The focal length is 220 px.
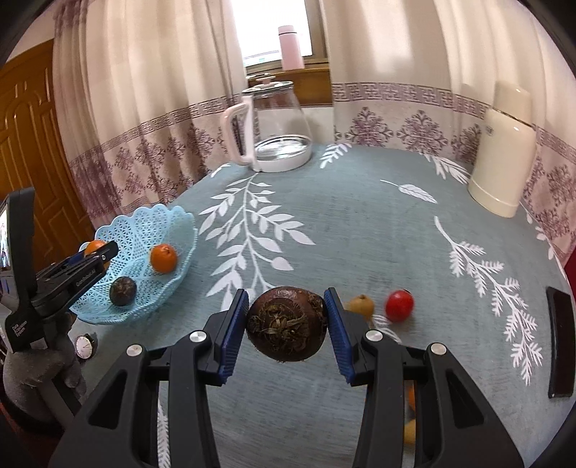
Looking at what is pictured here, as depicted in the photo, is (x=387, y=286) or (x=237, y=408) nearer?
(x=237, y=408)

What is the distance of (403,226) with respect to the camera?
0.277 metres

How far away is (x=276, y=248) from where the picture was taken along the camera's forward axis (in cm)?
28.4

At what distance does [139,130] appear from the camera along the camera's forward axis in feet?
2.538

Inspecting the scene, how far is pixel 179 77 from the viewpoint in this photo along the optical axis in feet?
1.781

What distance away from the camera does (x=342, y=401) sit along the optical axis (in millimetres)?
137

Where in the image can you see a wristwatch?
[85,346]

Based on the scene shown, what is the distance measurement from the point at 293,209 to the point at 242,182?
0.152 metres

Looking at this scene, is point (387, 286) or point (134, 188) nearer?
point (387, 286)

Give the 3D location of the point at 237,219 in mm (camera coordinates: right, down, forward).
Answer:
(-77, -29, 343)

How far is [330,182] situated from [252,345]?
0.999ft

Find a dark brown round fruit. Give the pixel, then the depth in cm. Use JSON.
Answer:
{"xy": [286, 324], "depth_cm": 9.6}

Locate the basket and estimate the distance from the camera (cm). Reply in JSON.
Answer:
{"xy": [151, 223], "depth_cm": 31.2}

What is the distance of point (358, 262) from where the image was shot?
0.813 ft

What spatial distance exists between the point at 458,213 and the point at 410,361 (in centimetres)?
33.3

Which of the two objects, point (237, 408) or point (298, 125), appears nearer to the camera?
point (237, 408)

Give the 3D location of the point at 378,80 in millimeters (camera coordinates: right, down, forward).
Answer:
(238, -402, 428)

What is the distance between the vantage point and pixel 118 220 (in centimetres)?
28.9

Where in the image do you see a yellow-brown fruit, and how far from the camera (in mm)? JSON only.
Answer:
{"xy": [360, 306], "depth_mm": 183}

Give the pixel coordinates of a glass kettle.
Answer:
[274, 130]

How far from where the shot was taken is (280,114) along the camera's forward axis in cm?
41.1

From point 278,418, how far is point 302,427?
2.1 centimetres

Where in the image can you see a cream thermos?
(504, 151)
